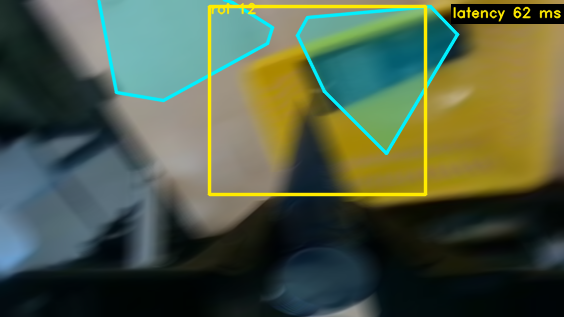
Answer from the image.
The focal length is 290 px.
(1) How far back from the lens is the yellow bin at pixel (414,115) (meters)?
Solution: 0.215
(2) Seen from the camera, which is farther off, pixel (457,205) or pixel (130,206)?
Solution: pixel (130,206)
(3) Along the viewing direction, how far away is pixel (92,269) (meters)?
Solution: 0.036
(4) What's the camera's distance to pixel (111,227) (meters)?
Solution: 0.405
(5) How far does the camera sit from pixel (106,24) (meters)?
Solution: 0.246
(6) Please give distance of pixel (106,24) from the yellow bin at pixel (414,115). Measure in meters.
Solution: 0.265
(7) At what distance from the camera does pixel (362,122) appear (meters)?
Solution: 0.230
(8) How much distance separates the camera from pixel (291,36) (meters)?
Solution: 0.211
